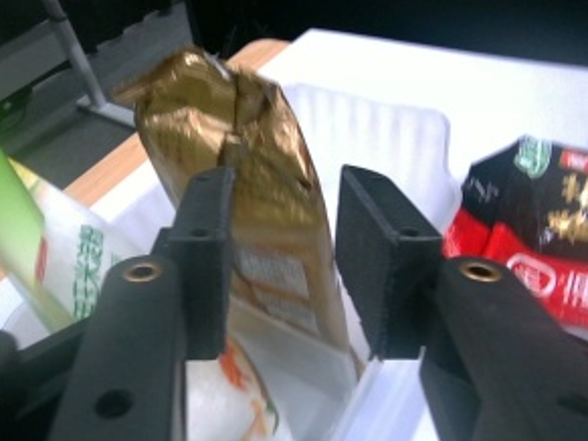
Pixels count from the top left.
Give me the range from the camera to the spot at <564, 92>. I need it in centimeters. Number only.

40.8

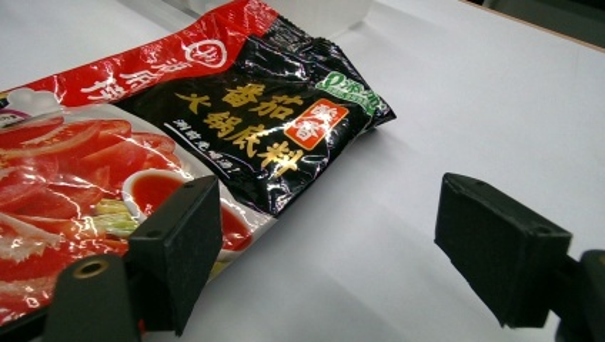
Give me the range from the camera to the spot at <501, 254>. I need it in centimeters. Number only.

7.1

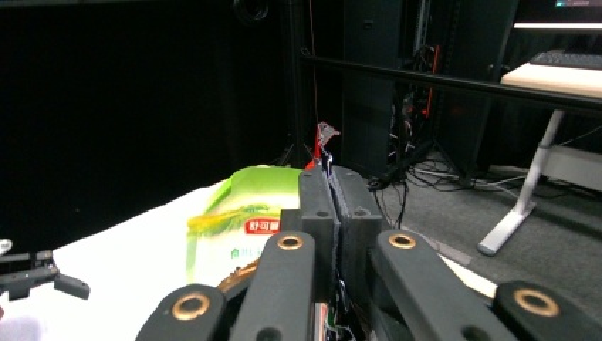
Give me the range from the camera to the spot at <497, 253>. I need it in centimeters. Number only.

130.6

